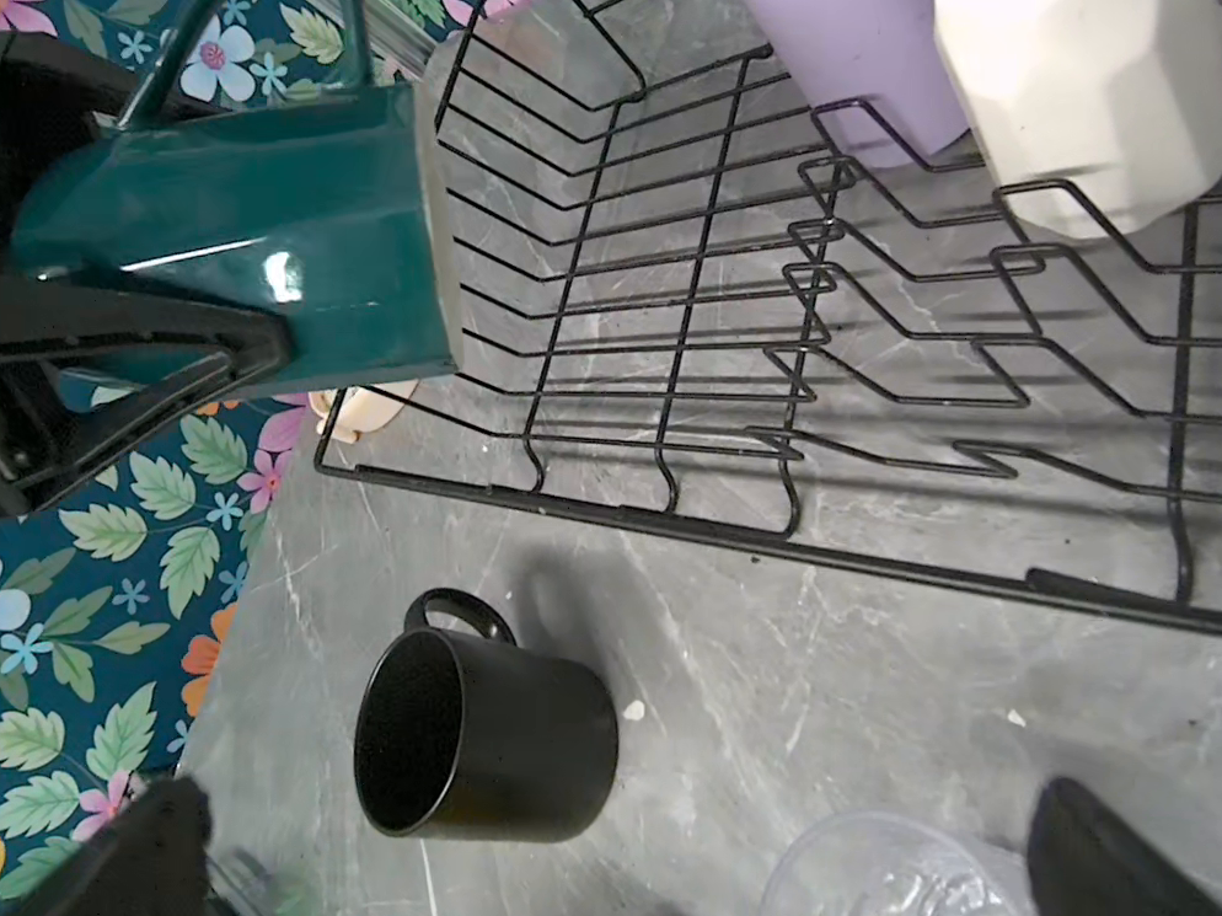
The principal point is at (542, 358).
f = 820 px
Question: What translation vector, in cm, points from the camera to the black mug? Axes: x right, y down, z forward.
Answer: (-5.2, 14.7, 34.7)

